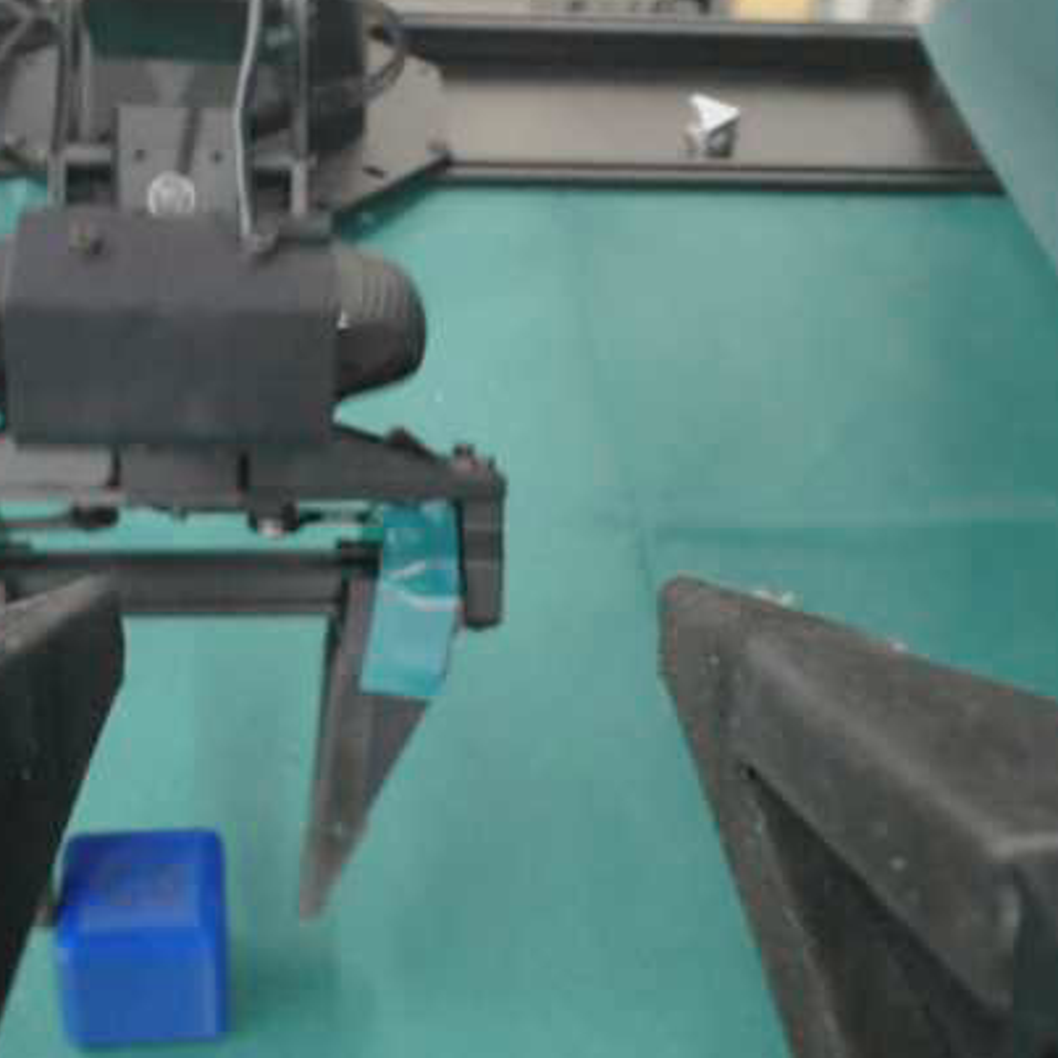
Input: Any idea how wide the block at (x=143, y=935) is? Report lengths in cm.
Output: That'd be about 3.7 centimetres.
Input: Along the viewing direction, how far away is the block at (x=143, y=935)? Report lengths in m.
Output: Depth: 0.365 metres.
